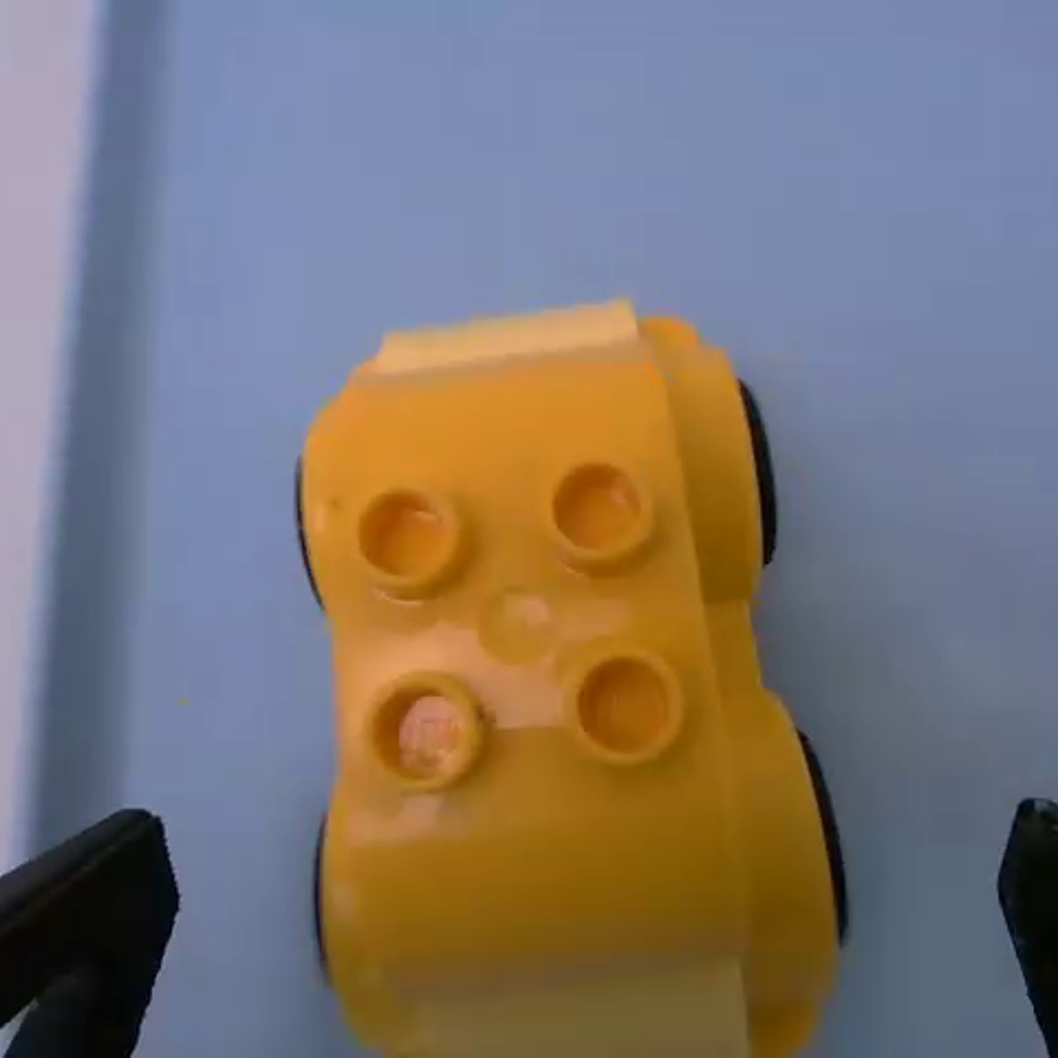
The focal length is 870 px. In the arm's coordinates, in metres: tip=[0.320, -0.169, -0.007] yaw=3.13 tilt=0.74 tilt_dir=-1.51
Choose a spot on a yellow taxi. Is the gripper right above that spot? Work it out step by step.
Yellow taxi: at (521, 847)
Spot straight below the gripper: (584, 855)
Error right in the image ≈ -0.004 m
Error up in the image ≈ 0.002 m
Image right, in the arm's axes = (cos(yaw), sin(yaw)) = (cos(3.13), sin(3.13)) = (-1.000, 0.012)
Image up, in the arm's axes = (-sin(yaw), cos(yaw)) = (-0.012, -1.000)
Move = error right × image right + error up × image up = -0.004 × (-1.000, 0.012) + 0.002 × (-0.012, -1.000) = (0.004, -0.002) m
Goal = tip + move = (0.320, -0.169) + (0.004, -0.002) = (0.324, -0.171) m
Length of the move = √(0.004² + (-0.002)²) = 0.004 m
Lined up (within 0.02 m)? 0.004 < 0.02, so yes
